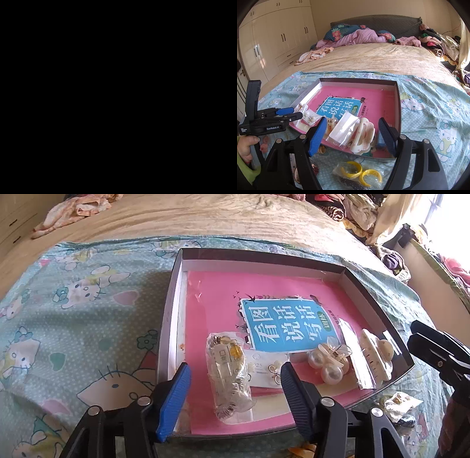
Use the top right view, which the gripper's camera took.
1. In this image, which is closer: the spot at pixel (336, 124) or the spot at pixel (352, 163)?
the spot at pixel (352, 163)
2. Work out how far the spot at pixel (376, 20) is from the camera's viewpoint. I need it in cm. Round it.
around 132 centimeters
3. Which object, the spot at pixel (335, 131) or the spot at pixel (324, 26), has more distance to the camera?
the spot at pixel (324, 26)
